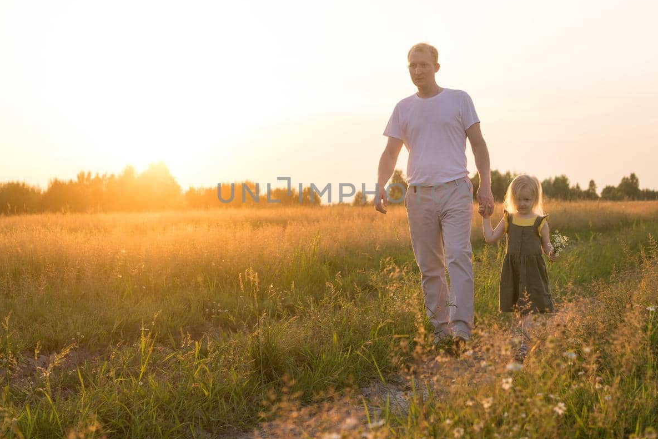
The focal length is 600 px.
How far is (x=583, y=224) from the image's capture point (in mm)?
17199

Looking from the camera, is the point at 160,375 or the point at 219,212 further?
the point at 219,212

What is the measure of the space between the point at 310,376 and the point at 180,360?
0.95m

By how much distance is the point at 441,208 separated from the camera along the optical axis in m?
5.09

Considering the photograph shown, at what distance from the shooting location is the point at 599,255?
10.7 m

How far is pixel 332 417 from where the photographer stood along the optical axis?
114 inches

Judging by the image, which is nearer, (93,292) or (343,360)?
(343,360)

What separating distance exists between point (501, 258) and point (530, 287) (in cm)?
410

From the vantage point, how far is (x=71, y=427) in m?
3.51

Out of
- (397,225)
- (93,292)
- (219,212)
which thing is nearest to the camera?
(93,292)

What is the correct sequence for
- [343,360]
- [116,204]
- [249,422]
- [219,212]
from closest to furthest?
1. [249,422]
2. [343,360]
3. [219,212]
4. [116,204]

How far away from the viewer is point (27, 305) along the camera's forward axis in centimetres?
618

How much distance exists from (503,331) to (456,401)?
0.76 m

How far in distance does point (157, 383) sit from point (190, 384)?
210mm

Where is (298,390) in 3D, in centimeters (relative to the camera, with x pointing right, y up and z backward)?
(-21, -120, -427)

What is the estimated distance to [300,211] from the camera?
66.4 ft

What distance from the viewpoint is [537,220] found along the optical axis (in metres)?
5.17

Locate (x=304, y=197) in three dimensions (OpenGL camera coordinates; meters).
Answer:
(-1.26, 1.13, -30.55)

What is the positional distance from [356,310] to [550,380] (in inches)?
119

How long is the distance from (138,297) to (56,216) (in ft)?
40.5

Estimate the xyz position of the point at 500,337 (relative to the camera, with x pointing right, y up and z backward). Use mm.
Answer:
(894, -612, -3140)

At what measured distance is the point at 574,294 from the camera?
7378 mm

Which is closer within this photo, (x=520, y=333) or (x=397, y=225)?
(x=520, y=333)
